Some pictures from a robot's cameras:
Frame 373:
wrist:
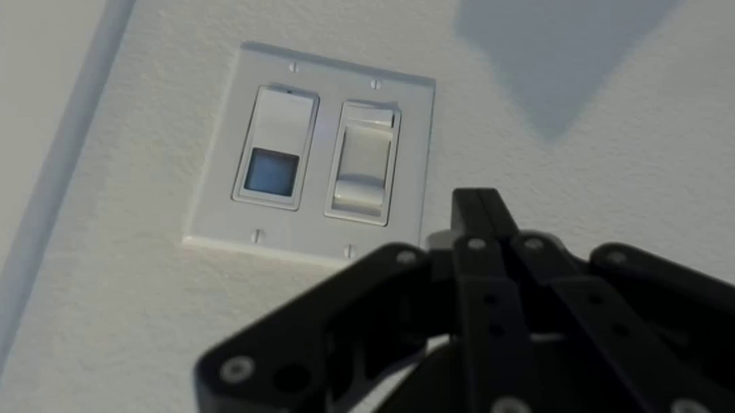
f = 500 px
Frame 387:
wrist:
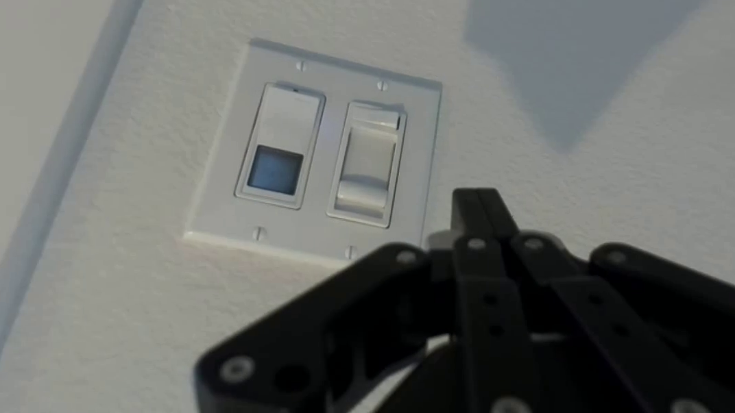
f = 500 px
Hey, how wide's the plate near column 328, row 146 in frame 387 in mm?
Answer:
Around 115 millimetres, I'd say.
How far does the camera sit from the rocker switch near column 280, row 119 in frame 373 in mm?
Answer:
I'd say 269 millimetres.
